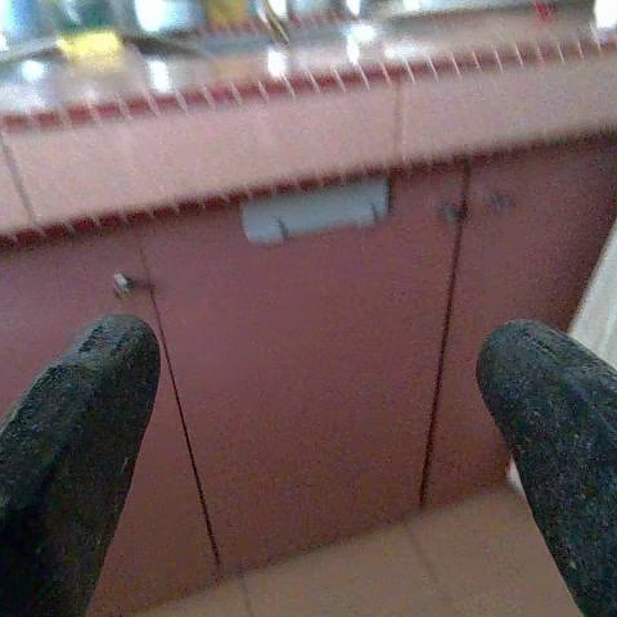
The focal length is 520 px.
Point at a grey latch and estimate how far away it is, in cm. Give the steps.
Pixel: (316, 210)
Endpoints: (242, 226), (389, 197)
Size in pixels = √((389 − 242)² + (226 − 197)²) = 150 px
Physical size ≈ 14.4 cm
Depth = focal length × physical size ÷ size in pixels = 520 × 14.4 ÷ 150 = 49.9 cm
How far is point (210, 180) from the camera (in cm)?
38.6
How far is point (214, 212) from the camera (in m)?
0.461
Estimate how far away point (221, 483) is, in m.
0.689
